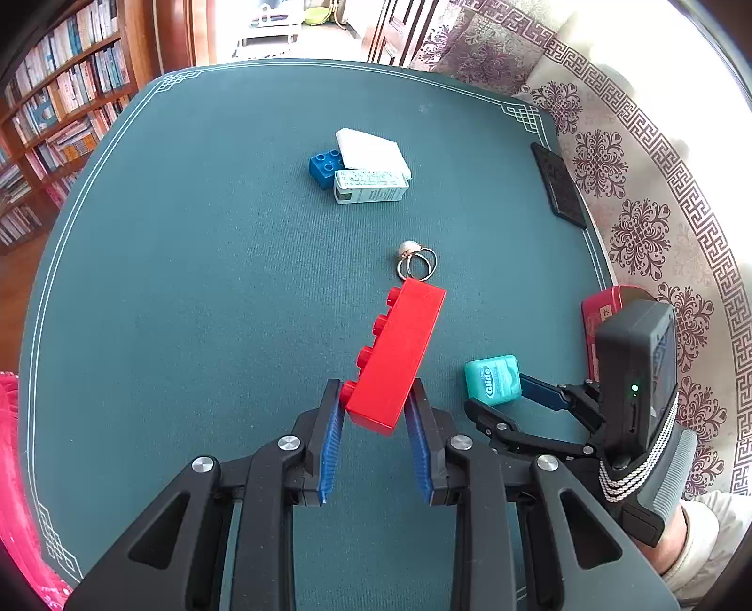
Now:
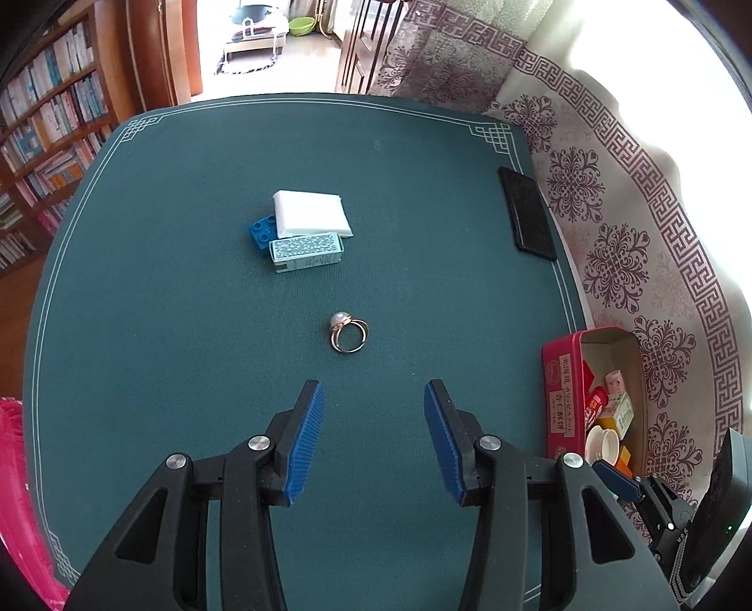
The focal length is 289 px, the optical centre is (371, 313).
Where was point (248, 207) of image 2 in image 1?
[304, 147]
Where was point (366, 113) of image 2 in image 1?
[409, 82]
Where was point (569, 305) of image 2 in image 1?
[600, 270]
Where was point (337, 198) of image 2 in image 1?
[395, 144]
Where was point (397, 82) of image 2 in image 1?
[437, 59]
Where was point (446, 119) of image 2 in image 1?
[480, 97]
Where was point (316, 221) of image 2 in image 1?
[376, 162]
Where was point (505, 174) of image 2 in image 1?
[537, 148]
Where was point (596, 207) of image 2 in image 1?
[620, 184]
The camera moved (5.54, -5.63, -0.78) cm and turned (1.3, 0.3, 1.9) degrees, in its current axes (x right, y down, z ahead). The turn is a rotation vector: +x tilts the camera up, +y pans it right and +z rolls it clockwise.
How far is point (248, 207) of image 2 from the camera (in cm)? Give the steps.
Match in image 1: (304, 147)
Lens distortion: too large to triangulate
Depth by eye ≈ 28.2 cm
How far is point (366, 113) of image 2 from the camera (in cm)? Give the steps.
Match in image 1: (409, 82)
Lens distortion: too large to triangulate
Depth by eye ≈ 38.0 cm
